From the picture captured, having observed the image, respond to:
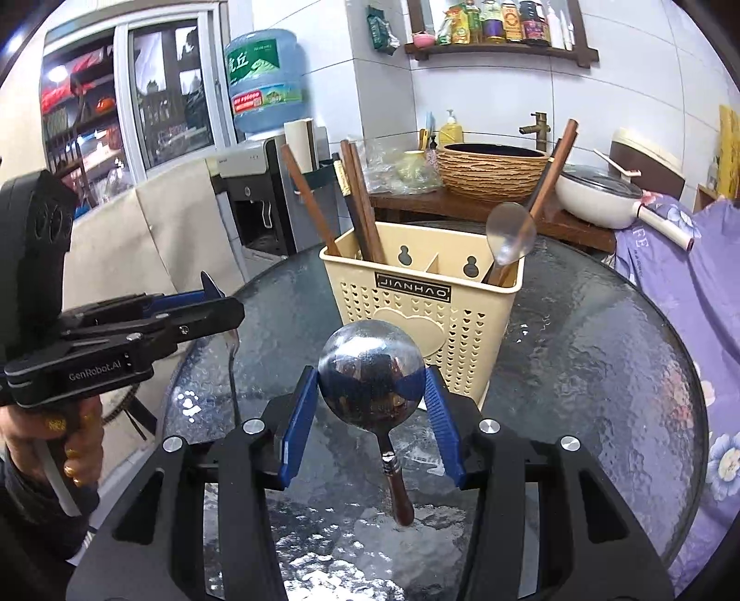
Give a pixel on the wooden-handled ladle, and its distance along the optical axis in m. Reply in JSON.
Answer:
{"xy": [372, 382], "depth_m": 0.113}

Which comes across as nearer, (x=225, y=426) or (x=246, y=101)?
(x=225, y=426)

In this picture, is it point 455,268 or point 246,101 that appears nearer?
point 455,268

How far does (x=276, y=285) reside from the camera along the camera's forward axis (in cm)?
49.7

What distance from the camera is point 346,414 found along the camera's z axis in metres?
0.12

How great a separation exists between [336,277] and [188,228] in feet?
3.21

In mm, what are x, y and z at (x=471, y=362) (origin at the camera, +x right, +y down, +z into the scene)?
(75, 47, 197)

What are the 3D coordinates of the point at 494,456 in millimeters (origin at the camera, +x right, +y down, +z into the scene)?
(34, 42, 63)

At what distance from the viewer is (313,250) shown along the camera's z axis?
1.949ft

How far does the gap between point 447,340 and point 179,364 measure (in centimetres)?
37.9

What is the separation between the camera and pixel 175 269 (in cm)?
89.4

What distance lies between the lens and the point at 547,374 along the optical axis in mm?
270

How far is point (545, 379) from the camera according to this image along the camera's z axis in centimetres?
26.4

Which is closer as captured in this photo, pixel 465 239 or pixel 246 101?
pixel 465 239

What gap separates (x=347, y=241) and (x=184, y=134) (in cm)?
109.6

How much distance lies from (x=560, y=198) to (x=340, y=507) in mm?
846

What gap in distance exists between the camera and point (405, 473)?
0.21 meters

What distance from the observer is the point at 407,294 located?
0.619 feet
